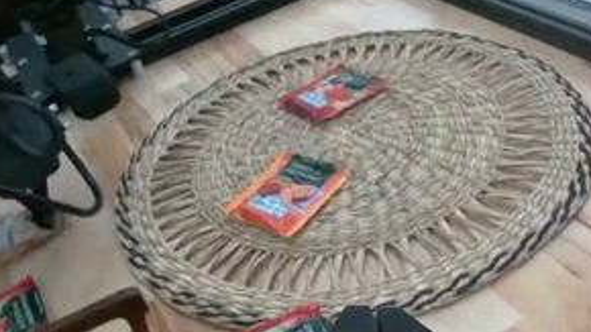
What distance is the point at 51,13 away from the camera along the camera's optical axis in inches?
27.03

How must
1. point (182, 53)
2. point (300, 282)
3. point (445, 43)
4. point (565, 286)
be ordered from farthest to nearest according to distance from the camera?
point (182, 53)
point (445, 43)
point (300, 282)
point (565, 286)

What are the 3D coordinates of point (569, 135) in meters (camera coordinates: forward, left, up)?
(0.486, -0.202, 0.022)

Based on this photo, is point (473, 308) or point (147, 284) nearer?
point (473, 308)

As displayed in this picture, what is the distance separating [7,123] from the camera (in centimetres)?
42.6

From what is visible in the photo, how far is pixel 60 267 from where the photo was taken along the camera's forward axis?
489mm

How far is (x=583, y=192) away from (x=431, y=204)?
10.1 cm

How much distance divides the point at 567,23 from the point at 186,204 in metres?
0.37

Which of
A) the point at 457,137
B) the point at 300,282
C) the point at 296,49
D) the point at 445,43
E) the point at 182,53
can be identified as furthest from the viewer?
the point at 182,53

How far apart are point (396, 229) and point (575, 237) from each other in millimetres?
113

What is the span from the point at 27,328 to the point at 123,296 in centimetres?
11.7

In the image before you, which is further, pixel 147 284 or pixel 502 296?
pixel 147 284

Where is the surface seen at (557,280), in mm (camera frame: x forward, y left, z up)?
(384, -155, -68)

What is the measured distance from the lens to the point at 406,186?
477mm

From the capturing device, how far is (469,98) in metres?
0.55

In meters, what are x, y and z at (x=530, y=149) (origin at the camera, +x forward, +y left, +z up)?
(0.483, -0.172, 0.011)

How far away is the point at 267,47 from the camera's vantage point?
2.333 feet

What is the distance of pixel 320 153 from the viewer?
1.742 feet

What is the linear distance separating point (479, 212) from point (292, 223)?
0.13 m

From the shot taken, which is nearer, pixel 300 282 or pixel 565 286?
pixel 565 286

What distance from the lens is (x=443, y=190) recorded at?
1.524ft

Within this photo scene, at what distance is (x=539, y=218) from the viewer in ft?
1.39

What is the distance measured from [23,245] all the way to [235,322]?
21.2 centimetres
